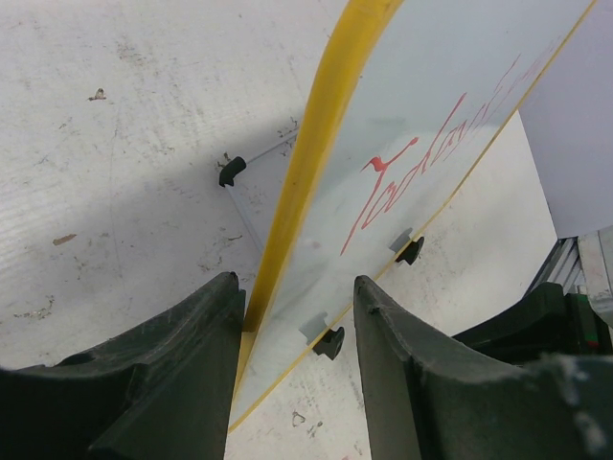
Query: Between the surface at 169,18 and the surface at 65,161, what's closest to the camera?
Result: Closer: the surface at 65,161
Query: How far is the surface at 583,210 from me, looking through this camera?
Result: The depth is 77.0 cm.
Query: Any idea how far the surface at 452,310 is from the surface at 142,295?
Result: About 36.4 cm apart.
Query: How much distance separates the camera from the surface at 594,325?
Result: 21.2 cm or so.
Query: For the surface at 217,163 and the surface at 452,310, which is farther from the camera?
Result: The surface at 452,310, I'd say.
